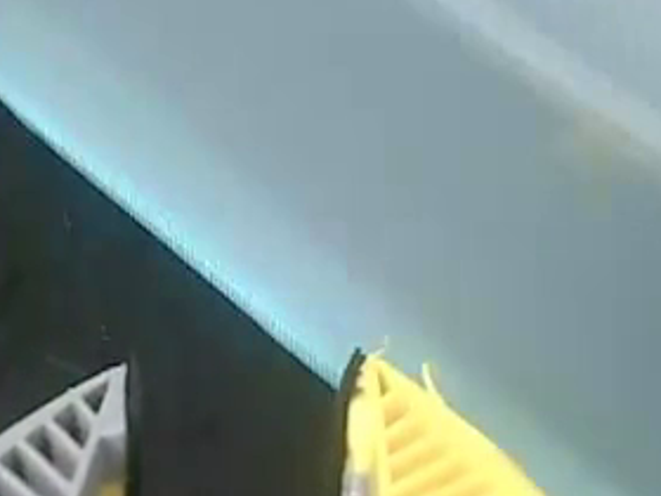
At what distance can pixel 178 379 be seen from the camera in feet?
0.729

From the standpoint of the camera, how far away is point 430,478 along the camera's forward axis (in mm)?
115

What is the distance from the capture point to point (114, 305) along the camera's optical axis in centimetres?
22.8

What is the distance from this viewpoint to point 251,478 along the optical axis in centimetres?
21.4

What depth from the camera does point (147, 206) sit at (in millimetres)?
233

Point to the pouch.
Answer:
(461, 95)

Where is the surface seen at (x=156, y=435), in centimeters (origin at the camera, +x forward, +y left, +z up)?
(21.7, 3.5, -3.8)

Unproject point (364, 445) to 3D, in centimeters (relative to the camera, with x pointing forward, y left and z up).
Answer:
(12.3, -0.4, -2.3)

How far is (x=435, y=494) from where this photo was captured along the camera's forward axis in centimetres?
11.2

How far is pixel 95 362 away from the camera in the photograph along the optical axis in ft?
0.730

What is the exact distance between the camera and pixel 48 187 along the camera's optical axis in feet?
0.787
